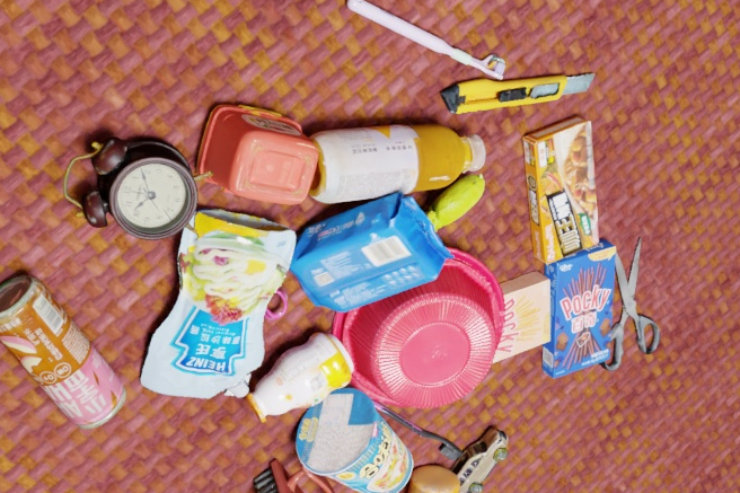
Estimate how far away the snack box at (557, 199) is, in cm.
114.1
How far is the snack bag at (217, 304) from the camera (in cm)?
97.9
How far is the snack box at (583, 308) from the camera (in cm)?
122.2
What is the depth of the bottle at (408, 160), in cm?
99.9
